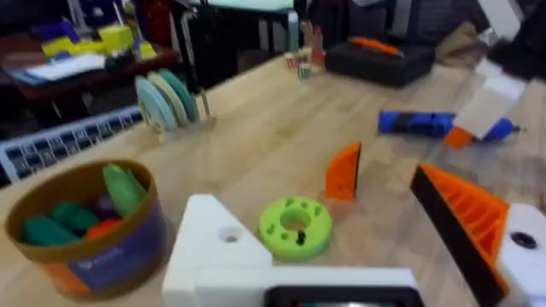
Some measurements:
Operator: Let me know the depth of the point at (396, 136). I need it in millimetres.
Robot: 558 mm
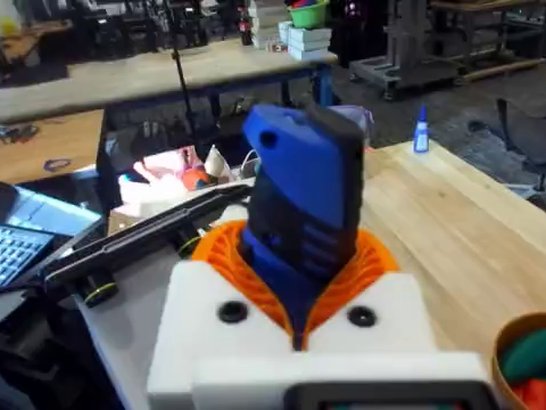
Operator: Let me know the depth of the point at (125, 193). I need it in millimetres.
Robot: 1019 mm
